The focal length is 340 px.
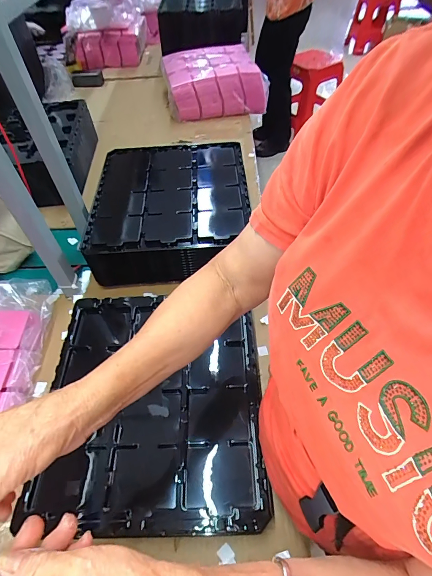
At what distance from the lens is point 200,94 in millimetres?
1165

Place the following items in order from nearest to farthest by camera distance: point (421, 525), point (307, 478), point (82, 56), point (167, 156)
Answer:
point (421, 525) < point (307, 478) < point (167, 156) < point (82, 56)

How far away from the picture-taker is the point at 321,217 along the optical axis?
253 millimetres

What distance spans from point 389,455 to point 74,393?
234 mm

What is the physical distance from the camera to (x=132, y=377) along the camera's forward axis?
30.5cm

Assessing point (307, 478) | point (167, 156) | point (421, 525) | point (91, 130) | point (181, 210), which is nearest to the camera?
point (421, 525)

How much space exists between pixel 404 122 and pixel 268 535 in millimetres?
517

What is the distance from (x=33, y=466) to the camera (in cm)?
24.0

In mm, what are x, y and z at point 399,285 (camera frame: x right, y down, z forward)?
(114, -2, 209)

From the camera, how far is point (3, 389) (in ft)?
1.875

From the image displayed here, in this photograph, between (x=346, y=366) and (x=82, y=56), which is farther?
(x=82, y=56)

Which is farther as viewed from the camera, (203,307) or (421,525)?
(203,307)

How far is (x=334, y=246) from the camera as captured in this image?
0.240 m

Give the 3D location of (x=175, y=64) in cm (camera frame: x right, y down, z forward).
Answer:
(-14.8, -81.3, 122.6)

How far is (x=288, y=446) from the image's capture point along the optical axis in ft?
1.209

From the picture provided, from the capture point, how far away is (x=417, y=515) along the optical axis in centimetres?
18.6

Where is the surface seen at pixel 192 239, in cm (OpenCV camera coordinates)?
(-4.7, -9.8, 67.5)

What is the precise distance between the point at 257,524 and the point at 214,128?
120.6cm

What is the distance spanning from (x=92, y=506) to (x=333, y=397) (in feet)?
1.294

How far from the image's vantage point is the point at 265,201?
0.321 metres

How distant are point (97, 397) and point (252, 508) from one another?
29.1 centimetres

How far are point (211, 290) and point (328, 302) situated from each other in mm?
156
